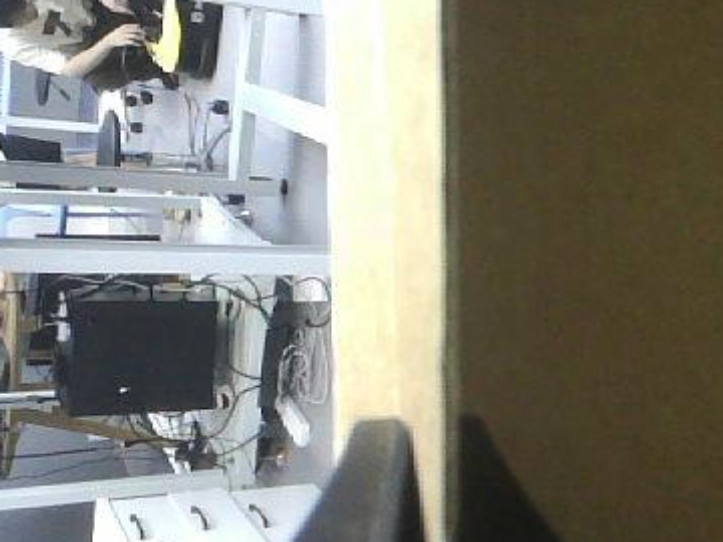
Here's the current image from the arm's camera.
is pixel (474, 458) behind pixel (316, 213) depth-wise Answer: Nope
is pixel (221, 460) behind pixel (434, 460) depth-wise Answer: Yep
Let me know the depth of pixel (67, 338). Answer: 312 cm
Are the camera and pixel (235, 382) separated by more than 800 cm? Answer: Nope
depth from camera for pixel (167, 384) Answer: 327 cm
Kindly provide the distance between pixel (316, 213) and pixel (434, 460). Answer: 302 cm
